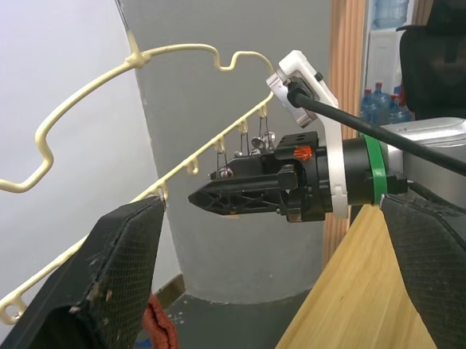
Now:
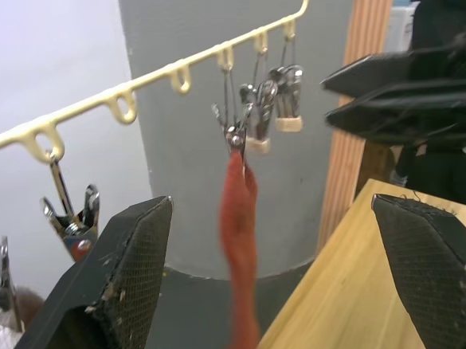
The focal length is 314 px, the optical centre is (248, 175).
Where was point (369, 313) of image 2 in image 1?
[363, 325]
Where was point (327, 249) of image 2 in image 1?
[327, 270]
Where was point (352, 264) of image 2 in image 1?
[349, 282]
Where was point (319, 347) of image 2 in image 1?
out of view
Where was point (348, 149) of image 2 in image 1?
hidden
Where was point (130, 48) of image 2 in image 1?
[144, 98]
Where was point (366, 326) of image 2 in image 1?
[361, 336]
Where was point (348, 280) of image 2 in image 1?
[346, 296]
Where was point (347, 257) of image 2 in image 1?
[345, 277]
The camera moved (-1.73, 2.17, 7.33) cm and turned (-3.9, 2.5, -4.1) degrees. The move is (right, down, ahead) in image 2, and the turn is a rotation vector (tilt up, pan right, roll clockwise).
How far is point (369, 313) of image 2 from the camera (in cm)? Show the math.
Match in image 1: (363, 325)
Lens distortion: small
With the camera's turn undone = (363, 325) rotated by (3.9, -2.5, 4.1) degrees = (335, 305)
Parallax in x = 335 - 369 = -34 px
Pixels from centre = 335 - 248 = 87 px
Depth = (focal length * move right - pixels from centre * move ahead) / parallax = (314 * (-1.73) - 87 * 7.33) / (-34) = (-543.22 - 637.71) / (-34) = -1180.93 / (-34) = 34.7 cm
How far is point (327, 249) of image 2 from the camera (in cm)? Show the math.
Match in image 1: (327, 270)
Lens distortion: small
With the camera's turn undone = (327, 270) rotated by (3.9, -2.5, 4.1) degrees = (305, 251)
Parallax in x = 305 - 327 = -22 px
Pixels from centre = 305 - 248 = 57 px
Depth = (focal length * move right - pixels from centre * move ahead) / parallax = (314 * (-1.73) - 57 * 7.33) / (-22) = (-543.22 - 417.81) / (-22) = -961.03 / (-22) = 43.7 cm
